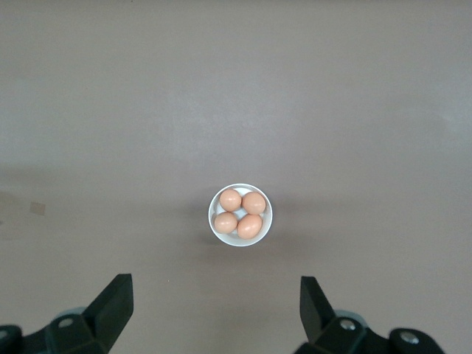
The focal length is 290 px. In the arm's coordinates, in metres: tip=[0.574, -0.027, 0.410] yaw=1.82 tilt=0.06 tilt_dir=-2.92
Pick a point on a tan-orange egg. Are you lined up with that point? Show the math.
Tan-orange egg: pixel (230, 198)
Where the gripper would land: (229, 200)
Error right in the picture: about 0.001 m
Error up in the picture: about 0.003 m
Picture right, in the arm's axes = (cos(yaw), sin(yaw)) = (cos(1.82), sin(1.82)) = (-0.247, 0.969)
Picture up, in the arm's axes = (-sin(yaw), cos(yaw)) = (-0.969, -0.247)
Move = error right * picture right + error up * picture up = 0.001 * (-0.247, 0.969) + 0.003 * (-0.969, -0.247) = (-0.003, 0.000) m
Target = tip + move = (0.574, -0.027) + (-0.003, 0.000) = (0.571, -0.027) m
Distance to move = sqrt((-0.003)^2 + 0.000^2) = 0.003 m
Lined up (within 0.02 m)? 0.003 < 0.02, so yes
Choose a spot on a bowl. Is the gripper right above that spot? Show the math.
Bowl: pixel (231, 239)
Where the gripper would land: (229, 200)
Error right in the picture: about 0.002 m
Error up in the picture: about -0.077 m
Picture right, in the arm's axes = (cos(yaw), sin(yaw)) = (cos(1.82), sin(1.82)) = (-0.247, 0.969)
Picture up, in the arm's axes = (-sin(yaw), cos(yaw)) = (-0.969, -0.247)
Move = error right * picture right + error up * picture up = 0.002 * (-0.247, 0.969) + (-0.077) * (-0.969, -0.247) = (0.074, 0.021) m
Target = tip + move = (0.574, -0.027) + (0.074, 0.021) = (0.648, -0.006) m
Distance to move = sqrt(0.074^2 + 0.021^2) = 0.077 m
Lined up (within 0.02 m)? 0.077 >= 0.02, so no
